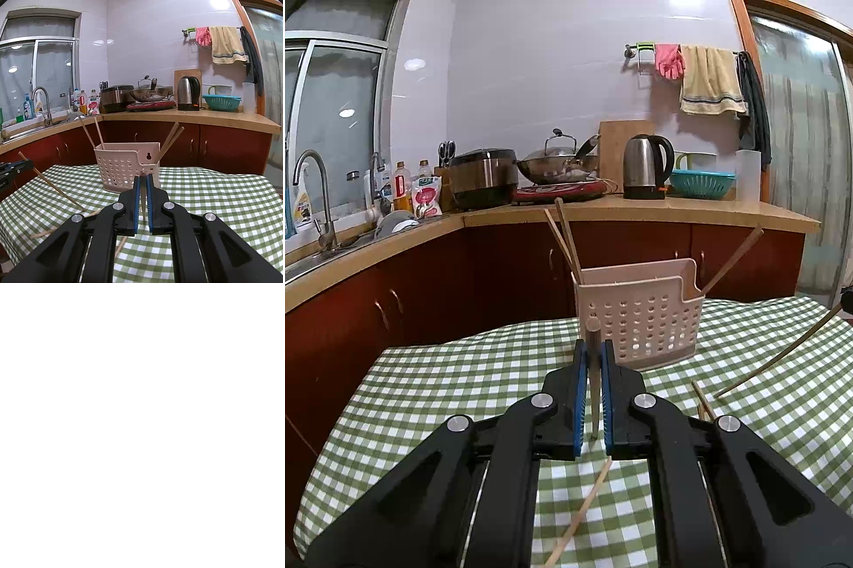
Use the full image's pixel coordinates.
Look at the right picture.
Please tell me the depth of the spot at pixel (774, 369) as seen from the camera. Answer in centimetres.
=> I'd say 31.1 cm.
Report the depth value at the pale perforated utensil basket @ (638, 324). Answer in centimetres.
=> Roughly 34.0 cm.
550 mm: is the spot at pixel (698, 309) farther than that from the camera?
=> No
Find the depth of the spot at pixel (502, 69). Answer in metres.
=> Somewhere near 1.102 m.
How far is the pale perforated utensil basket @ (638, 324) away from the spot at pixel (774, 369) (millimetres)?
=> ~239 mm
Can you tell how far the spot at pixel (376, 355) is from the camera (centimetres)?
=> Approximately 51.7 cm.
